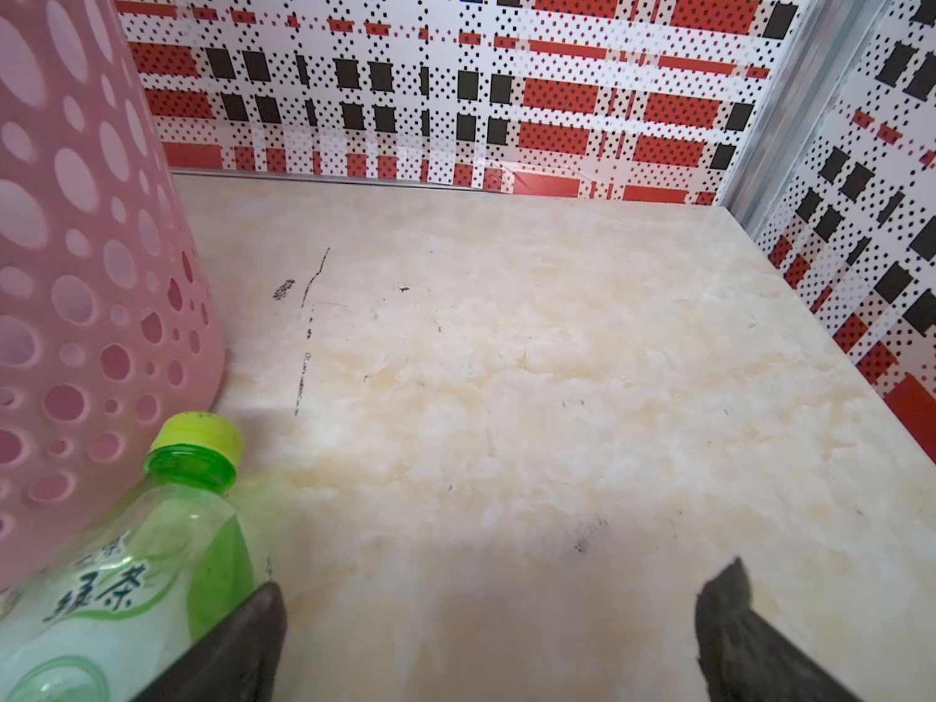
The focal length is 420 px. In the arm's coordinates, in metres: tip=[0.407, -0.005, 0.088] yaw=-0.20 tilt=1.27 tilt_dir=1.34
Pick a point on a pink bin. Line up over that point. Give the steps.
Pink bin: pixel (51, 335)
Going straight down, the gripper lands at: (465, 700)
Error right in the picture: about -0.130 m
Error up in the picture: about 0.060 m
Picture right, in the arm's axes = (cos(yaw), sin(yaw)) = (cos(-0.20), sin(-0.20)) = (0.980, -0.199)
Picture up, in the arm's axes = (-sin(yaw), cos(yaw)) = (0.199, 0.980)
Move = error right * picture right + error up * picture up = -0.130 * (0.980, -0.199) + 0.060 * (0.199, 0.980) = (-0.115, 0.085) m
Goal = tip + move = (0.407, -0.005) + (-0.115, 0.085) = (0.292, 0.080) m
Distance to move = sqrt((-0.115)^2 + 0.085^2) = 0.143 m
Already lined up (within 0.02 m)? 0.143 >= 0.02, so no
